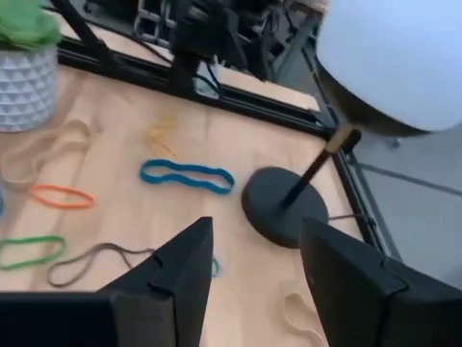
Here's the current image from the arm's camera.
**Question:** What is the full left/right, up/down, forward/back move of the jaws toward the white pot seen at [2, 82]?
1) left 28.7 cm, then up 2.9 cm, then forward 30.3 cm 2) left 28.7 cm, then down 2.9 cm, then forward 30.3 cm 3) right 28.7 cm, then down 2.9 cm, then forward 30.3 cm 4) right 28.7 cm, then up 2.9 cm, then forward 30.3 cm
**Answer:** 1

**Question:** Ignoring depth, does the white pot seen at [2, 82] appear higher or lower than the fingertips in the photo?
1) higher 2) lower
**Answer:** 1

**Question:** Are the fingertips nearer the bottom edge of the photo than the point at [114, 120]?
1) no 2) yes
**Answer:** 2

